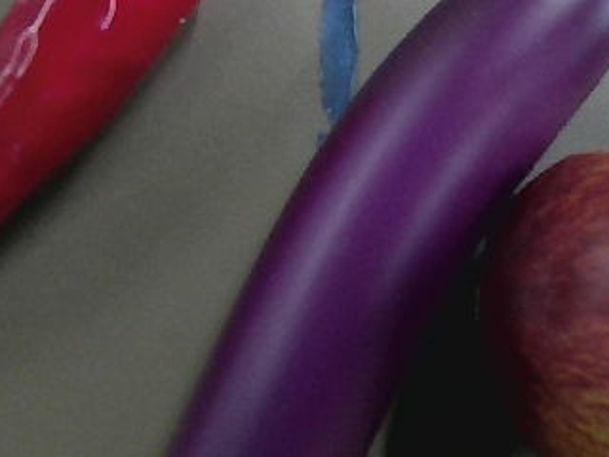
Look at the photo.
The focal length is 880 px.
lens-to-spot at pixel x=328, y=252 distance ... 0.184m
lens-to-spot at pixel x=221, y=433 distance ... 0.186m
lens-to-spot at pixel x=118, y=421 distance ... 0.215m
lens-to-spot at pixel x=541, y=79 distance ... 0.184m
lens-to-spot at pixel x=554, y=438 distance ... 0.170m
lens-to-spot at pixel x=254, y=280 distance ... 0.194m
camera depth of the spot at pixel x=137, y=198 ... 0.219m
